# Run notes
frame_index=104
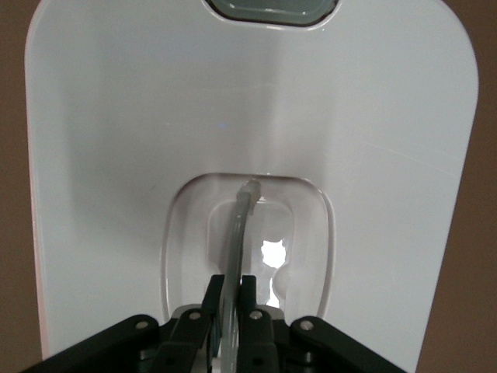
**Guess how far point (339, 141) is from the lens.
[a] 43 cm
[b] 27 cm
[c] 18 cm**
b

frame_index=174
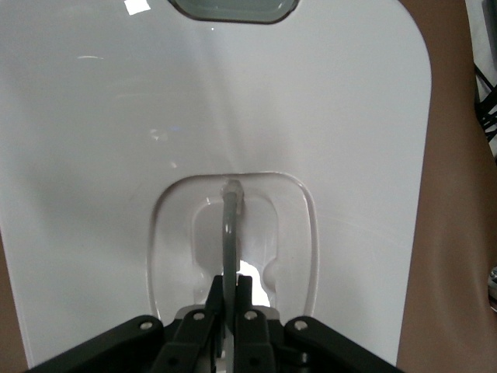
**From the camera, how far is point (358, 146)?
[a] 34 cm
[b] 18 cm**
a

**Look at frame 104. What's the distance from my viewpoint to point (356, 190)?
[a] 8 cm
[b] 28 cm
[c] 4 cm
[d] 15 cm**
b

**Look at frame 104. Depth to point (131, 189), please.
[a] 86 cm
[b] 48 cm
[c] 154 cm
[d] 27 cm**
d

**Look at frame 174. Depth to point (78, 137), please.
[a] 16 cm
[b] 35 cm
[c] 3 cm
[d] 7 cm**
b

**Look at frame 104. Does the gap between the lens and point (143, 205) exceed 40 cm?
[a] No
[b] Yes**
a

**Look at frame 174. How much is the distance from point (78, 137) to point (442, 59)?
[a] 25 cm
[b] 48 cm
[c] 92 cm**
b

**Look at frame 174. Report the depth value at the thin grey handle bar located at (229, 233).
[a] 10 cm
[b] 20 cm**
b

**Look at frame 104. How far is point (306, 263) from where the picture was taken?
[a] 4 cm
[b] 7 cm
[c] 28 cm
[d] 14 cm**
c

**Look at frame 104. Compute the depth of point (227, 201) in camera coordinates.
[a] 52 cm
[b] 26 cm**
b

